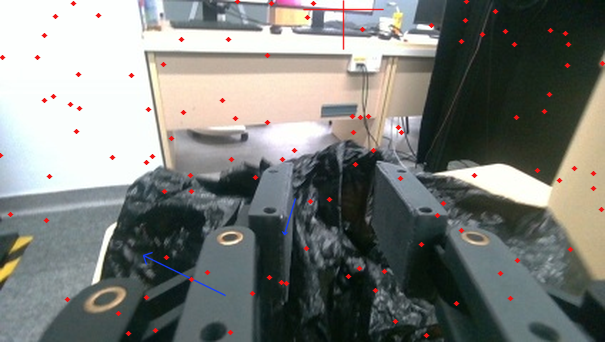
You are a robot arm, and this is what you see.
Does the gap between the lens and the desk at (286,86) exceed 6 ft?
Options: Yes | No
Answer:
No
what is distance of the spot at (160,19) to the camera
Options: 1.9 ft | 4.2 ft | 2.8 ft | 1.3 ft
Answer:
4.2 ft
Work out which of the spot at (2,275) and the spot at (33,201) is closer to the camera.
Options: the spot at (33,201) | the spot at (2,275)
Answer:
the spot at (2,275)
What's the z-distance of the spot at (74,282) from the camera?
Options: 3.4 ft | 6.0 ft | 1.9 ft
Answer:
3.4 ft
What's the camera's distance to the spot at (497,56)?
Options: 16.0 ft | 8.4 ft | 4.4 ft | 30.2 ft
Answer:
4.4 ft
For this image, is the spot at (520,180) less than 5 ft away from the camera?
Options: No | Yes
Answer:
Yes
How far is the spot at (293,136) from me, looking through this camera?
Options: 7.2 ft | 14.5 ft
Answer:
7.2 ft
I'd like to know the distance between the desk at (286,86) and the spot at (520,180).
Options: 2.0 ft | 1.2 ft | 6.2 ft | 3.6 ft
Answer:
3.6 ft
